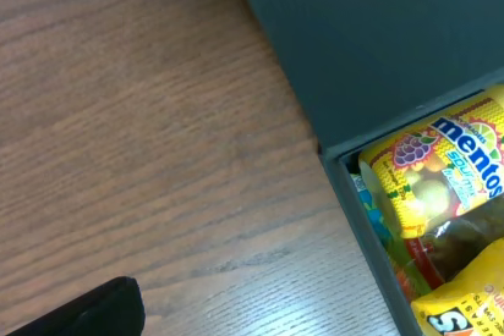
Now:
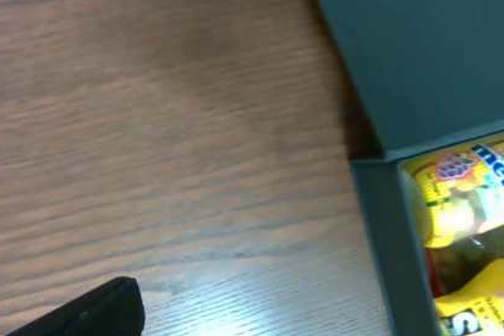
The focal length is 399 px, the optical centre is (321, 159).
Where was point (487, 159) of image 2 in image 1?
[451, 134]
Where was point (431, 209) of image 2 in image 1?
[393, 201]
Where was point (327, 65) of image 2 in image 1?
[276, 58]
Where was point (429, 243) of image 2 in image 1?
[404, 235]
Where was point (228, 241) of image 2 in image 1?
[207, 257]
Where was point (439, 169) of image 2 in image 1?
[396, 154]
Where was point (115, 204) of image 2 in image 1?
[91, 238]
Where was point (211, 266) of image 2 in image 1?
[195, 285]
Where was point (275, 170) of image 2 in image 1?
[242, 178]
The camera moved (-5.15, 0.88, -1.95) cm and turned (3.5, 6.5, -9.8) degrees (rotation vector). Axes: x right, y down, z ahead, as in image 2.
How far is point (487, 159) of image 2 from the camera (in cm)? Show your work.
Same point in image 1: (451, 134)
Lens distortion: small
With the camera's turn undone = (451, 134) rotated by (-3.5, -6.5, 9.8) degrees = (403, 177)
Disparity in x = 403 − 487 = -84 px
Pixels from centre = 403 − 321 = 82 px
Depth = (focal length × move right − pixels from centre × move ahead) / disparity = (399 × (-5.15) − 82 × (-1.95)) / (-84) = (-2054.85 − (-159.9)) / (-84) = -1894.95 / (-84) = 22.6 cm
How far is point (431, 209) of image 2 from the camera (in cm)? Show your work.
Same point in image 1: (393, 201)
Lens distortion: small
With the camera's turn undone = (393, 201) rotated by (-3.5, -6.5, 9.8) degrees = (337, 233)
Disparity in x = 337 − 431 = -94 px
Pixels from centre = 337 − 321 = 16 px
Depth = (focal length × move right − pixels from centre × move ahead) / disparity = (399 × (-5.15) − 16 × (-1.95)) / (-94) = (-2054.85 − (-31.2)) / (-94) = -2023.65 / (-94) = 21.5 cm
